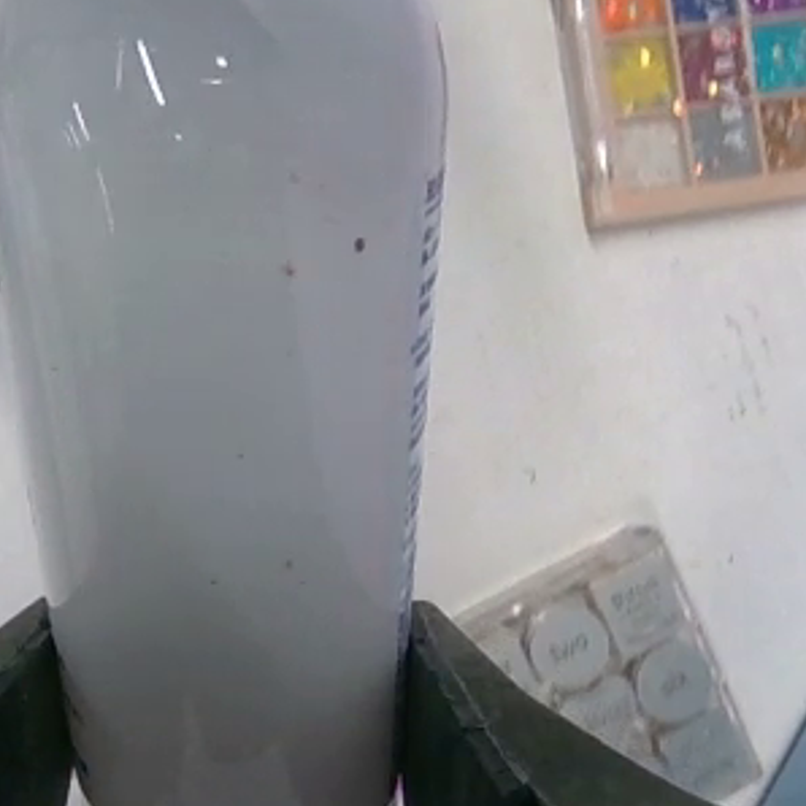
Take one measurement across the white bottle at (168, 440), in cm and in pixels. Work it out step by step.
Real size ≈ 3.8 cm
Edge pixels: (25, 440), (420, 440)
Size in pixels = 420 - 25 = 395 px
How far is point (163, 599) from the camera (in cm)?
10.0
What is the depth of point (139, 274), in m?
0.08
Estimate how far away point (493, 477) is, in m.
0.26
